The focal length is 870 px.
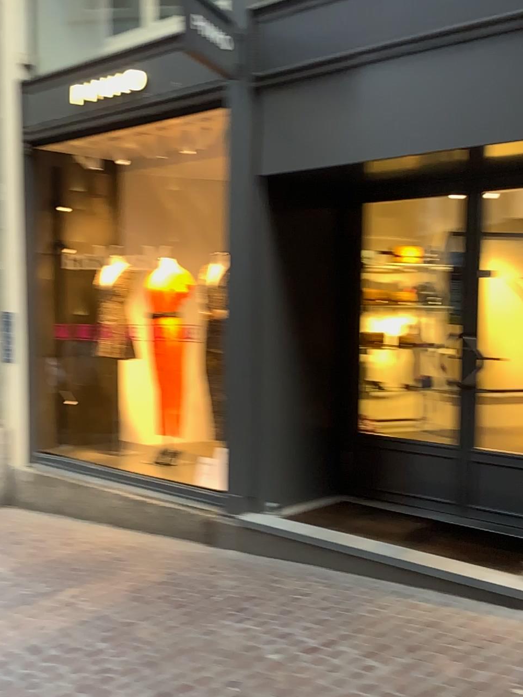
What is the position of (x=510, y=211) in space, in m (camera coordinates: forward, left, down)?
(4.38, -1.23, -0.68)

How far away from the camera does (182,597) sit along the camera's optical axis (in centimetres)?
461

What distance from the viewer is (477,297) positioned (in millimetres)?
4570

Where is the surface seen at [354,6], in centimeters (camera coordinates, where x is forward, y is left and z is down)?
(497, -52, -192)

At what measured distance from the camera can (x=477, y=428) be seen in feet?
15.2

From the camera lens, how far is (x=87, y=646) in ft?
12.9

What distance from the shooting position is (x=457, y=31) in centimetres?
455

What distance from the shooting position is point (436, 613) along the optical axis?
165 inches

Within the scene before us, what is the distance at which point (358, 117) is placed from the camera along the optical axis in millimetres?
5021

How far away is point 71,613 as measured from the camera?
4401mm

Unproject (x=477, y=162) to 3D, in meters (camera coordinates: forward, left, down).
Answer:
(4.53, -1.11, -0.95)

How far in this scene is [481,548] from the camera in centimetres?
478
